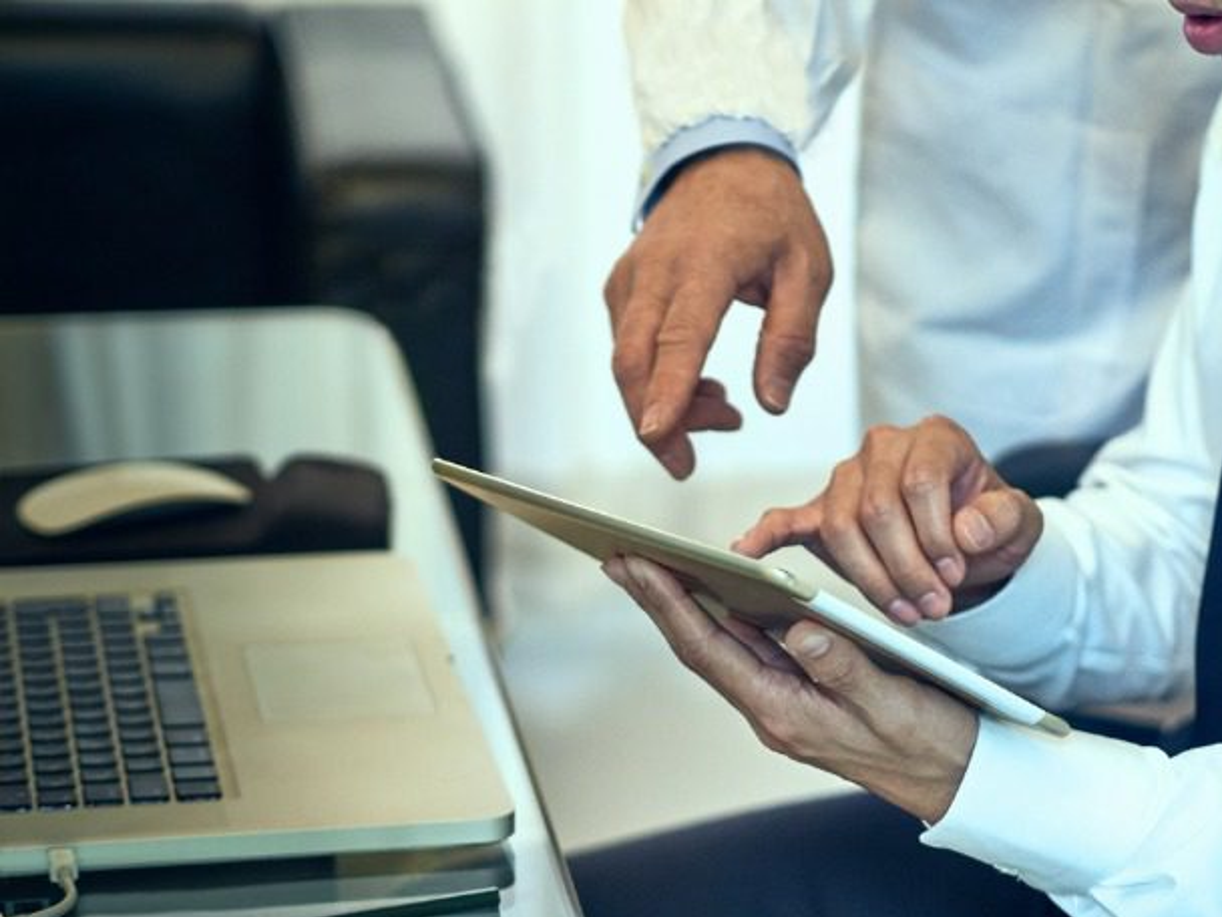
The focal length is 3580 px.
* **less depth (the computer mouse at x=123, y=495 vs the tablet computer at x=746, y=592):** The tablet computer.
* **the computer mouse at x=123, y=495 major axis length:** 0.10 m.
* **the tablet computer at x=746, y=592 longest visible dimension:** 0.24 m.
